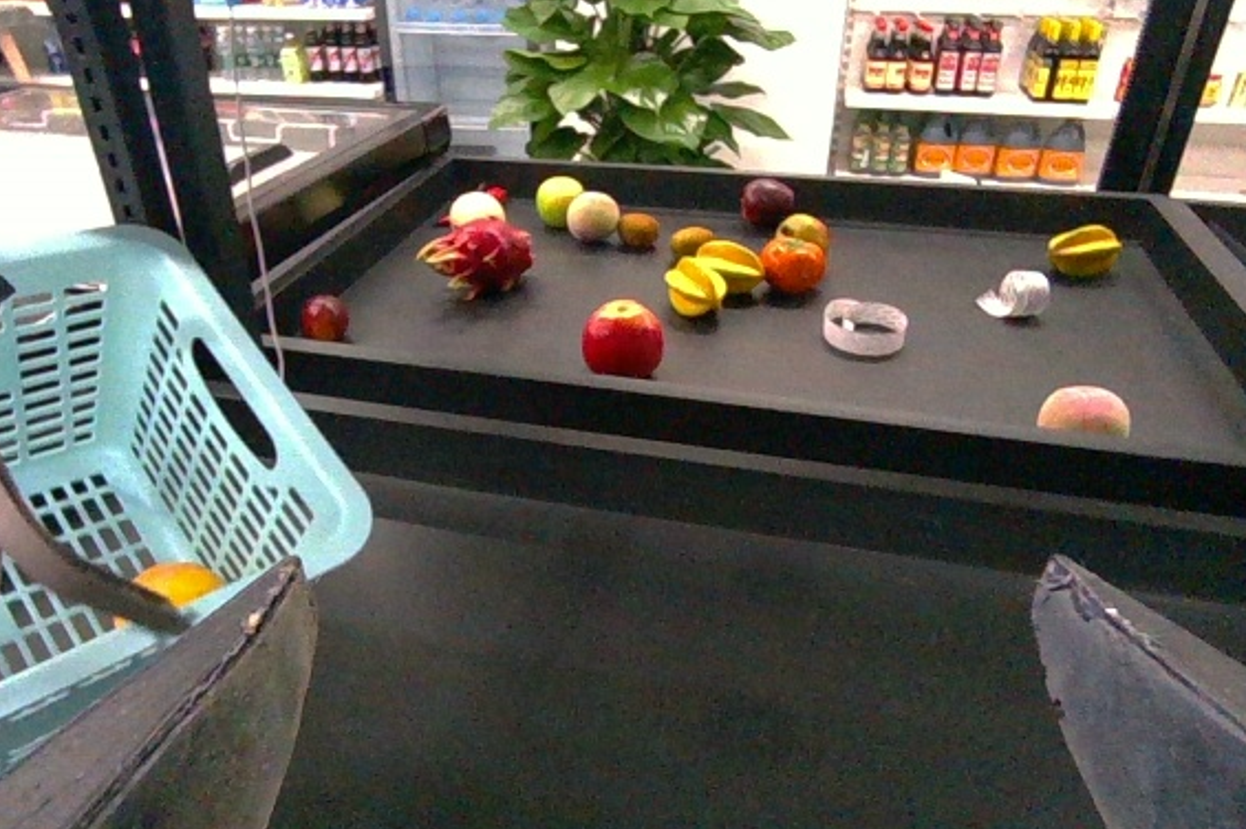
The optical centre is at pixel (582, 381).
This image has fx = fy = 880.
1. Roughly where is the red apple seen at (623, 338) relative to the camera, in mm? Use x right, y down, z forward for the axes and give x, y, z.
(44, -47, 974)
